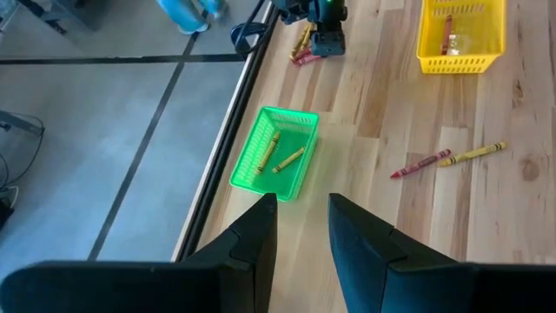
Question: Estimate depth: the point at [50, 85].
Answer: That's 277.1cm.

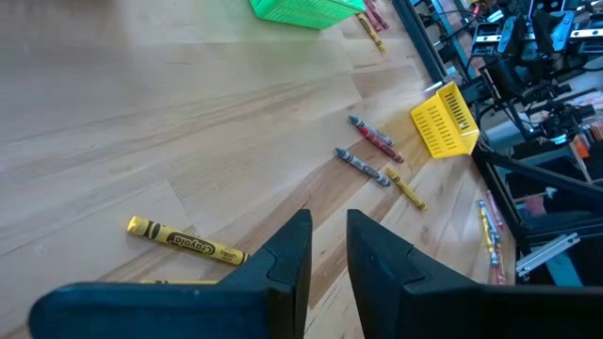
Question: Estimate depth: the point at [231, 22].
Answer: That's 27.9cm.

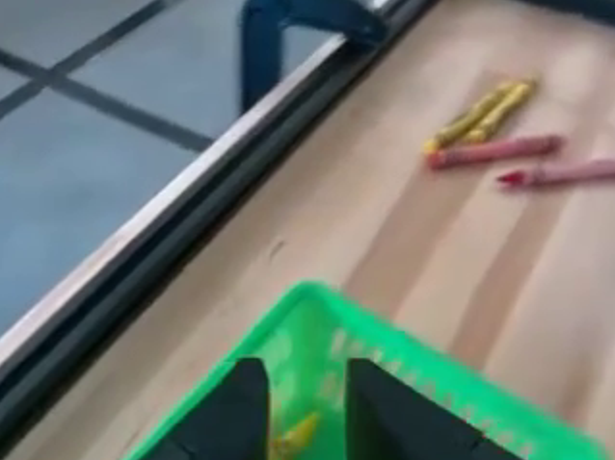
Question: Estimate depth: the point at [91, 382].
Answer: That's 25.0cm.

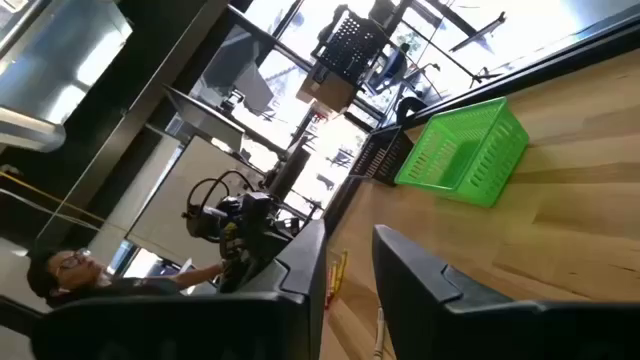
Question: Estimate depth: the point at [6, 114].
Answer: That's 188.0cm.

